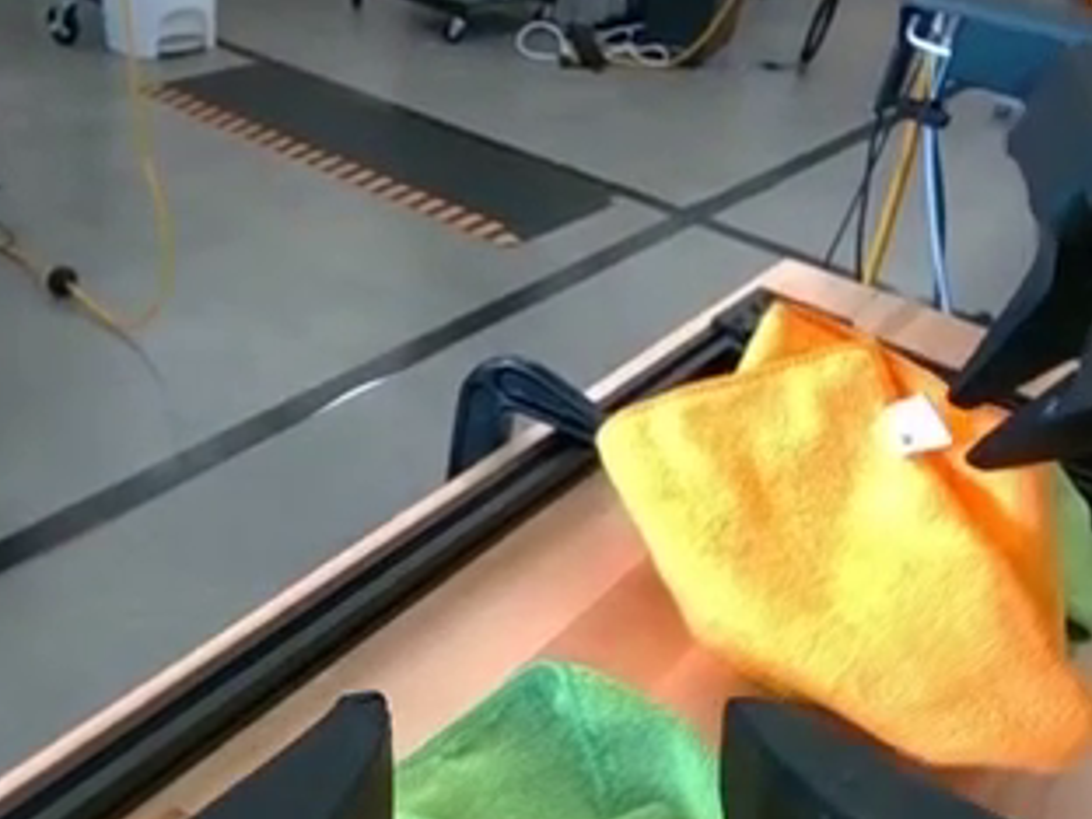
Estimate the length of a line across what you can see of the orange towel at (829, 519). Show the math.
Real span ≈ 18.0 cm
Opposite edges: (641, 406), (1073, 666)
Span in pixels = √((1073 - 641)² + (666 - 406)²) = 504 px
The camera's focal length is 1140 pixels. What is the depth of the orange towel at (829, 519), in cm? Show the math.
Distance = focal length × real span / span in pixels = 1140 × 18.0 / 504 = 40.7 cm
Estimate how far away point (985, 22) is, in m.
0.809
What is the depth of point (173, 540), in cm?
184.2
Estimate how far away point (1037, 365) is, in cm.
39.5
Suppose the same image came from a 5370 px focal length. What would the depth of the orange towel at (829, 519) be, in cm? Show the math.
Distance = focal length × real span / span in pixels = 5370 × 18.0 / 504 = 191.8 cm
